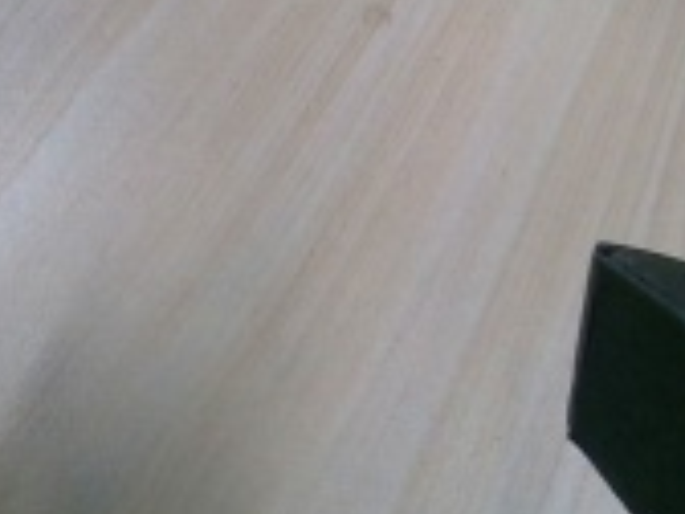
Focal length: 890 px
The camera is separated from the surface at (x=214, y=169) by 6 inches.
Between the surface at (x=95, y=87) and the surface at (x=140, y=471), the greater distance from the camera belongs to the surface at (x=95, y=87).
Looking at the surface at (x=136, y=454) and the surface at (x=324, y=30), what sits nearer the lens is the surface at (x=136, y=454).
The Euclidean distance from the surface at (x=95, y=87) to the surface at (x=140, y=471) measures 3 inches.
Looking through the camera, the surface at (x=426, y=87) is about 7 inches away.
